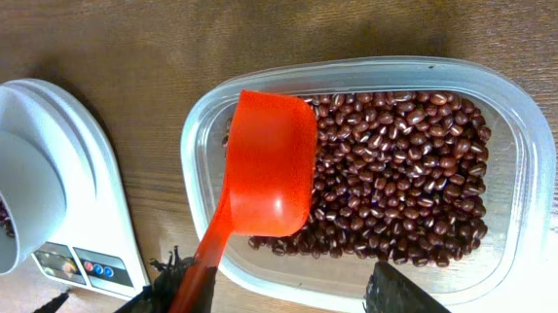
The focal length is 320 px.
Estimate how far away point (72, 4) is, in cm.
25.2
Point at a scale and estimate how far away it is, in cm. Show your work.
Location: (89, 258)
Edge pixels: (21, 80), (110, 294)
Size in pixels = sqrt((110 - 21)**2 + (294 - 80)**2) = 232 px
True size ~ 22.3 cm
Distance from the camera = focal length * true size / size in pixels = 320 * 22.3 / 232 = 30.8 cm
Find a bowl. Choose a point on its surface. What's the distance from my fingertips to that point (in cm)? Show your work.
Where the fingertips would meet: at (287, 275), depth ~ 9.5 cm
Bowl: at (17, 169), depth ~ 22.8 cm
Forward = object depth - fingertip depth = 22.8 - 9.5 = 13.3 cm
Right of the fingertips ~ -19.8 cm
Down from the fingertips ~ -2.8 cm
Total distance = sqrt(forward**2 + right**2 + down**2) = sqrt(13.3**2 + (-19.8)**2 + (-2.8)**2) = 24.0 cm
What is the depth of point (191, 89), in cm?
23.8
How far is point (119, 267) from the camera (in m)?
0.302
